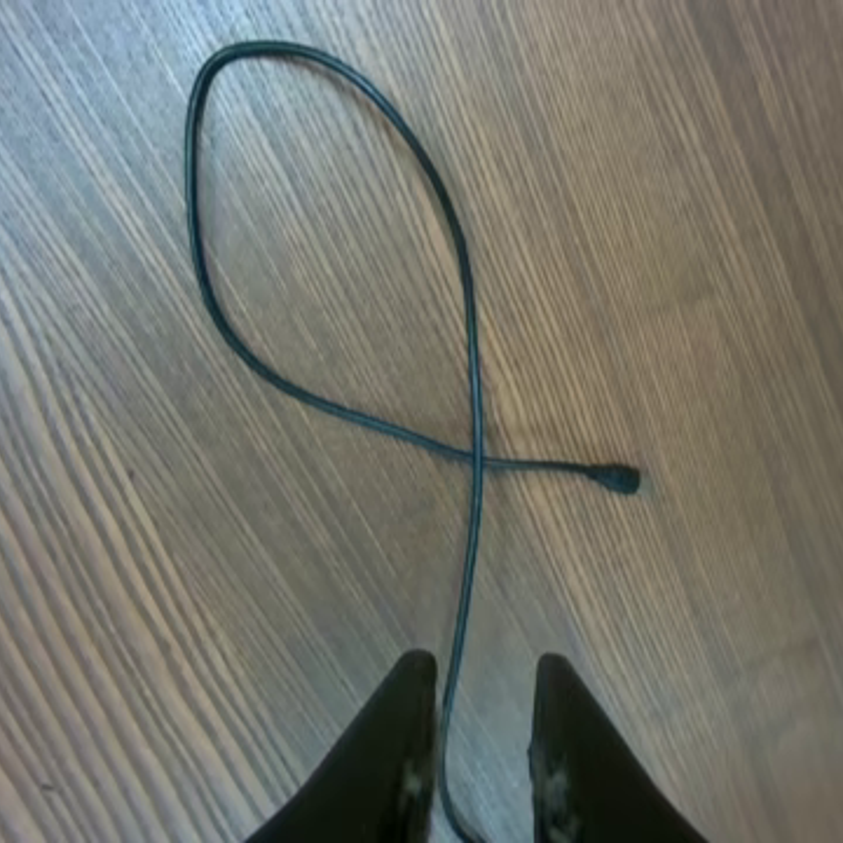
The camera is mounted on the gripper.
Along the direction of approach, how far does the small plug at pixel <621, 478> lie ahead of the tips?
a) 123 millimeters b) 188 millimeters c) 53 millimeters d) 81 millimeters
b
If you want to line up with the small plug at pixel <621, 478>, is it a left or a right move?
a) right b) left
a
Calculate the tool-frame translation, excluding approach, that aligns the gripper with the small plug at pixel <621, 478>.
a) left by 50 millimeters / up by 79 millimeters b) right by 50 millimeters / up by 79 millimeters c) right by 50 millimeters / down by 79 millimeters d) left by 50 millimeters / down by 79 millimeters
c
